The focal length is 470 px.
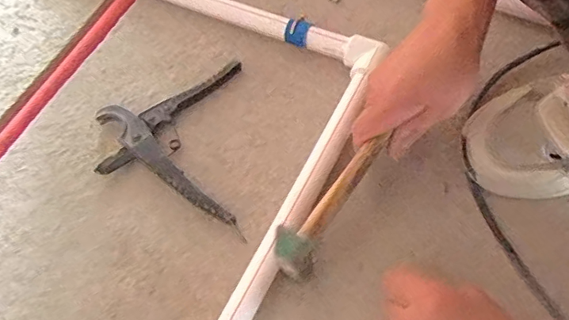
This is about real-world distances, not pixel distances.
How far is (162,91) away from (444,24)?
1.006 ft

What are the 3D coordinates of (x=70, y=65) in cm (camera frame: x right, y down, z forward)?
(-25.0, -11.1, 54.9)

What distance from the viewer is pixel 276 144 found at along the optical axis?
49.0 cm

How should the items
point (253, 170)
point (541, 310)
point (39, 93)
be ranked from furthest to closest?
1. point (39, 93)
2. point (253, 170)
3. point (541, 310)

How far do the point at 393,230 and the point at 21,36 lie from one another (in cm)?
49.1

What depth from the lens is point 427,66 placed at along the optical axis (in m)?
0.39

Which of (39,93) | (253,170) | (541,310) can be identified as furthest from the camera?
(39,93)

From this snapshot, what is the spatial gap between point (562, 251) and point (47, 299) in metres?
0.47

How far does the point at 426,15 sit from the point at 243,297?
0.948 ft

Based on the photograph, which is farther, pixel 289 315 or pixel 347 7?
pixel 347 7

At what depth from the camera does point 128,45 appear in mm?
560

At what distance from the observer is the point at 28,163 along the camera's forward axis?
1.598ft

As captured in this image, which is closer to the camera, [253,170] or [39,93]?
[253,170]

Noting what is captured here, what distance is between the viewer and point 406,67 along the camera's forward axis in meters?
0.40

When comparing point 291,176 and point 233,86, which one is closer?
point 291,176

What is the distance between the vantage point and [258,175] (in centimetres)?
47.4

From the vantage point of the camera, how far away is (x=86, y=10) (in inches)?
23.16

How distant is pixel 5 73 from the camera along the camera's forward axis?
545mm

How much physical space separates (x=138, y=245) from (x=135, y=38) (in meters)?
0.26

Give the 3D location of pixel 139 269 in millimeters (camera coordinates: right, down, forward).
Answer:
(-135, 102, 435)

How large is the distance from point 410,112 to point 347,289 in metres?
0.17

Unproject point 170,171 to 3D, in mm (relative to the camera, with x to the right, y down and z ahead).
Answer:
(-115, 12, 474)

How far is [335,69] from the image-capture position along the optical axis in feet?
1.73
